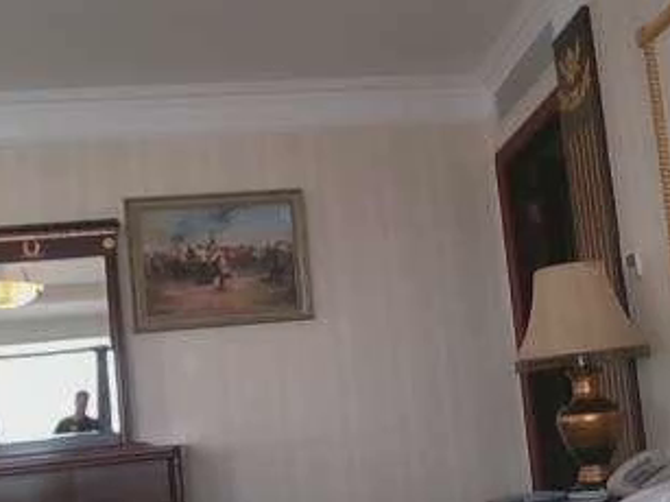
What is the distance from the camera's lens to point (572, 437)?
8.437 ft

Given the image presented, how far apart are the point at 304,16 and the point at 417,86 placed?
2.830ft

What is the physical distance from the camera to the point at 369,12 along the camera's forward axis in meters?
3.441

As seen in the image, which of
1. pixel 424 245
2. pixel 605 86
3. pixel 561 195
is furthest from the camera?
pixel 424 245

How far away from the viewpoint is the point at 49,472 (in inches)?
122.95

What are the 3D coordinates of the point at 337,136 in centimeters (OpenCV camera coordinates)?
(1.7, -51.8, 402.0)

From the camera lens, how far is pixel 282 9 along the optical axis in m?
3.360

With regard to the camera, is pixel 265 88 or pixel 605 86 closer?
pixel 605 86

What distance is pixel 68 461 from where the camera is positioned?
3.139m

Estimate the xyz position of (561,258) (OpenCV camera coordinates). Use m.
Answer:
(0.979, 0.034, 3.645)

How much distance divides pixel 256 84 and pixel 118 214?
85.1 centimetres

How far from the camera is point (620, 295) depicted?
280.4 cm

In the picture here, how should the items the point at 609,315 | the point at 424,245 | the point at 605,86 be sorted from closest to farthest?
1. the point at 609,315
2. the point at 605,86
3. the point at 424,245

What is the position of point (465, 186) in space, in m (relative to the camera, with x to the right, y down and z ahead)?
(0.619, -0.297, 4.039)

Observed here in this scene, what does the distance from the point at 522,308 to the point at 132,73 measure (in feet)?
6.464

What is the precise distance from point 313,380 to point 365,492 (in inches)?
21.35

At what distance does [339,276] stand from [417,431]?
78.1 cm

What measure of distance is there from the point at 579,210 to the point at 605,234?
21.8 centimetres

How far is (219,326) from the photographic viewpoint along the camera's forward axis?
3.761m

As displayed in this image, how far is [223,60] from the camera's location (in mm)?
3720

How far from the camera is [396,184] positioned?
4.000 metres

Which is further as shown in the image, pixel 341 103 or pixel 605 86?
pixel 341 103

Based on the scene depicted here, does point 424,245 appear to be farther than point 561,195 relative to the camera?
Yes
